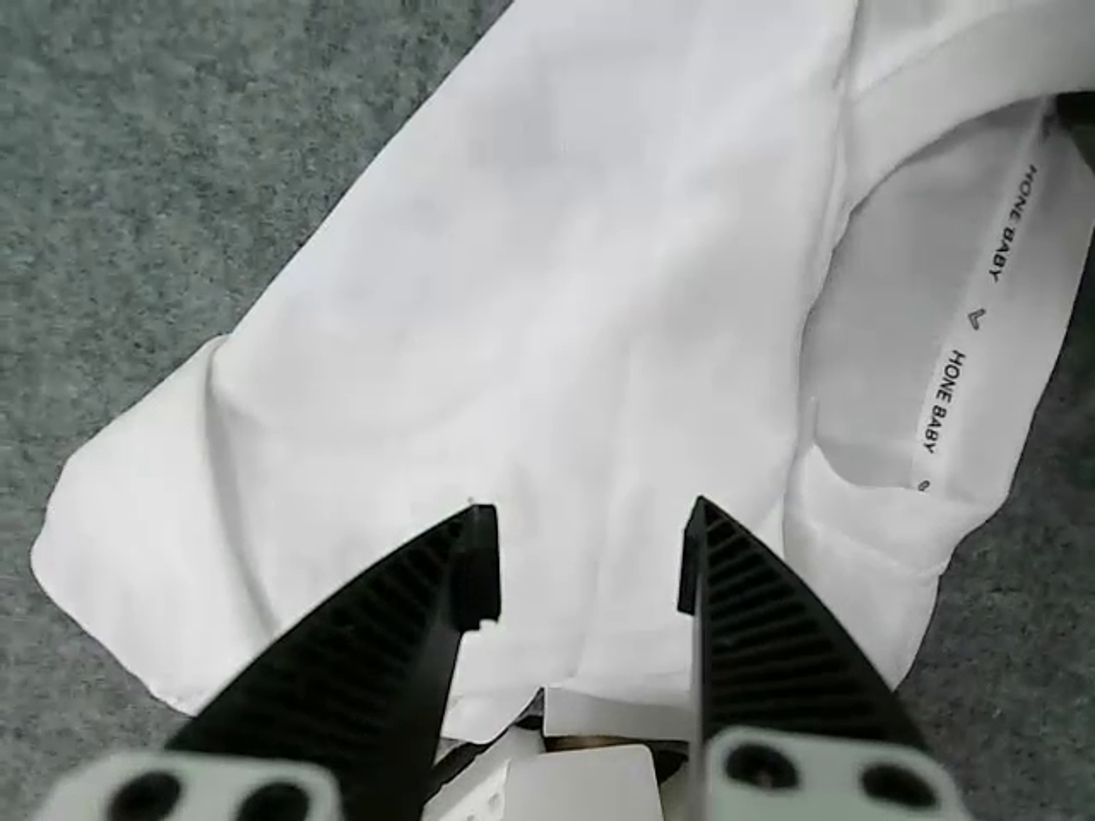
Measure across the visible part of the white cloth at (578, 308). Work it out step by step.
True size ~ 16.4 cm
Edges: (399, 134), (825, 549)
Size in pixels = sqrt((825 - 399)**2 + (549 - 134)**2) = 595 px
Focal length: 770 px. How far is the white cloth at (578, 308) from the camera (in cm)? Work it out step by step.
Depth = focal length * true size / size in pixels = 770 * 16.4 / 595 = 21.2 cm
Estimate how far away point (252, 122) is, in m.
0.198
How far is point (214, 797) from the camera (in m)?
0.070
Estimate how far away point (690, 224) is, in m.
0.195
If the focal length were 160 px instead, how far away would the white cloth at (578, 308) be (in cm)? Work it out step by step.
Depth = focal length * true size / size in pixels = 160 * 16.4 / 595 = 4.4 cm
